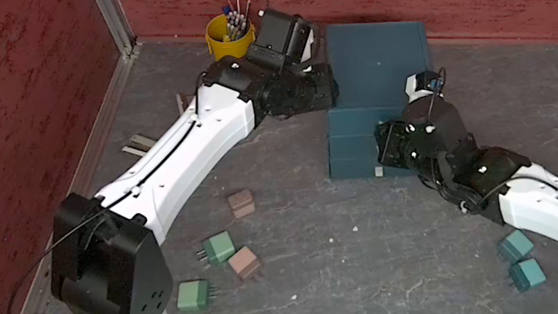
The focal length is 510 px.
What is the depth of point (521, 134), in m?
1.07
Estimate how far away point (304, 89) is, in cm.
72.7
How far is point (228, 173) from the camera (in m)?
1.01
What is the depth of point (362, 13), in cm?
121.3
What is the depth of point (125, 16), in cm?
121.6
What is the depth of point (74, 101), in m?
1.06
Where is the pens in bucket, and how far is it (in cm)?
(237, 18), 103.4 cm
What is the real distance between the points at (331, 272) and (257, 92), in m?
0.44
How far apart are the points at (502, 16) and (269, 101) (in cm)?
78.8
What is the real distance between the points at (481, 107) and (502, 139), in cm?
9.3
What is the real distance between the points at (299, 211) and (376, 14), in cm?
49.8
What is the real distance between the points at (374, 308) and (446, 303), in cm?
12.0
